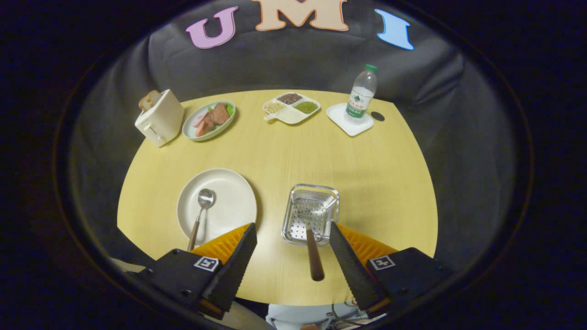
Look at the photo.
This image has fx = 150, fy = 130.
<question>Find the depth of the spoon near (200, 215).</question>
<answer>294 mm</answer>
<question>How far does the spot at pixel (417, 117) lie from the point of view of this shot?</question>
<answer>529 mm</answer>
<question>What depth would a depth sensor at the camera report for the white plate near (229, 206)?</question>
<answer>309 mm</answer>
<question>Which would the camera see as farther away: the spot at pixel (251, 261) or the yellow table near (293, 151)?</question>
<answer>the yellow table near (293, 151)</answer>
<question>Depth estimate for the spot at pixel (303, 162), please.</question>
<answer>375 mm</answer>
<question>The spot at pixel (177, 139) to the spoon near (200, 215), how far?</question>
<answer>383 mm</answer>
